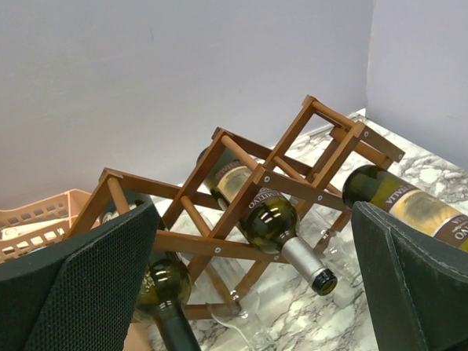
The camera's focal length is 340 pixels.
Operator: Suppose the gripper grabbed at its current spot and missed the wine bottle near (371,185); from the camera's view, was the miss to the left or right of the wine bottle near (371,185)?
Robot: left
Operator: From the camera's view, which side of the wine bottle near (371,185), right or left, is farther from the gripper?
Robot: right
